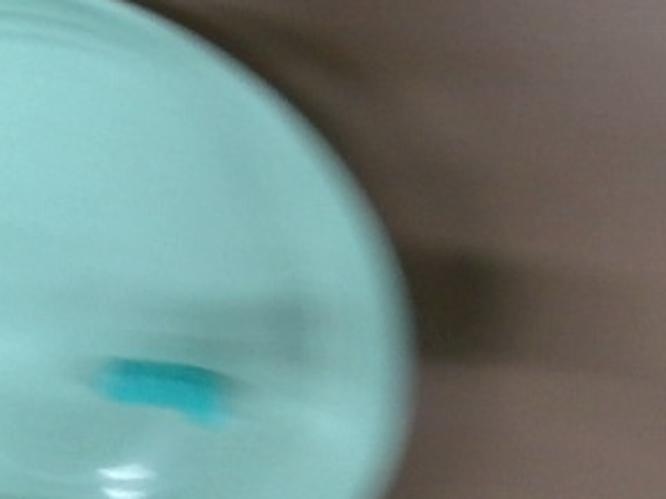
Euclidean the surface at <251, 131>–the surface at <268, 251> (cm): 3.5
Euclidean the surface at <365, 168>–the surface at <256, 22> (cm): 4.6
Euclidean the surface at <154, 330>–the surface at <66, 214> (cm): 3.9
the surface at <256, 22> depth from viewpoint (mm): 216
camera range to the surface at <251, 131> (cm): 21.3
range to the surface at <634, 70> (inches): 8.4
